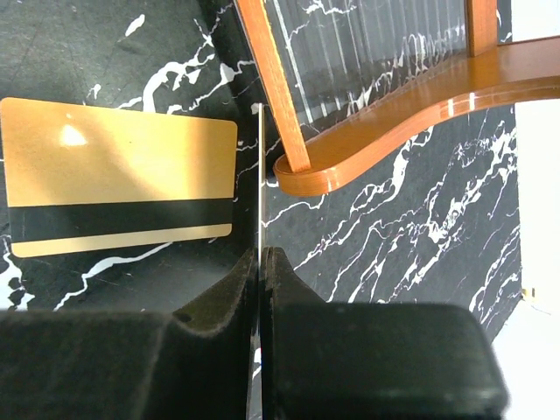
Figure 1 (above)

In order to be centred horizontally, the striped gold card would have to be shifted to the right.
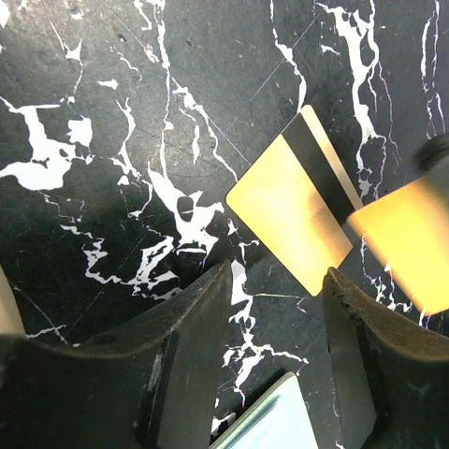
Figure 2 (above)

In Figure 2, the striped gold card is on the right.
